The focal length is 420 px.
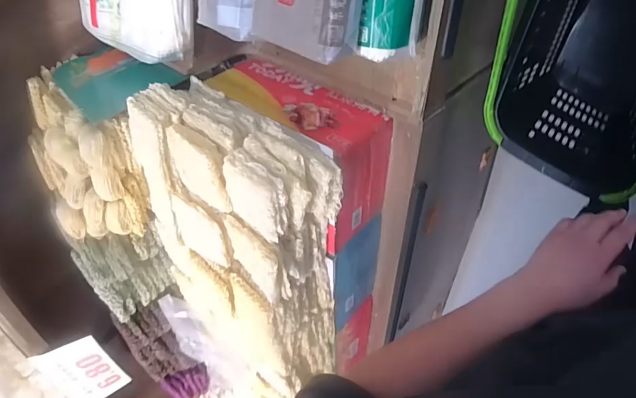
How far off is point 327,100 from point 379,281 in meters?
0.424

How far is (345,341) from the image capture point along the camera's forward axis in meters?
0.949

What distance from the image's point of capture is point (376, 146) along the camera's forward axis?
65.5 centimetres

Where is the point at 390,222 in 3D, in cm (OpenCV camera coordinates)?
(13.7, 4.5, 78.5)

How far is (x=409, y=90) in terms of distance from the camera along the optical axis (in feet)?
2.004

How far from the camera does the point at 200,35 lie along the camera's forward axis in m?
0.715

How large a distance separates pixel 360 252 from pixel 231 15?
0.497 meters

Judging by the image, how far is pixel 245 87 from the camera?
0.709 m

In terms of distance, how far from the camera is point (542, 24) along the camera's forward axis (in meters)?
0.701

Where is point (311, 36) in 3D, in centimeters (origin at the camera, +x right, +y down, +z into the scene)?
(-1.3, -18.9, 46.9)

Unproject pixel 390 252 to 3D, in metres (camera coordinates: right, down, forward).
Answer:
(0.143, 0.106, 0.821)

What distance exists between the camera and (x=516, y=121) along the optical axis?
83.0 cm

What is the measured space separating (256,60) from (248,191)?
343 millimetres

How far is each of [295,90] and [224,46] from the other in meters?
0.198

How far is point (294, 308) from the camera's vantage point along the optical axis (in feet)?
2.296

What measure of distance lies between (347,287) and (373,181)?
24.5 cm

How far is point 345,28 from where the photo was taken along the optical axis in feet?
1.509

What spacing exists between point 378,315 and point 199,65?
680mm

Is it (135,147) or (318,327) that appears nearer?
(135,147)
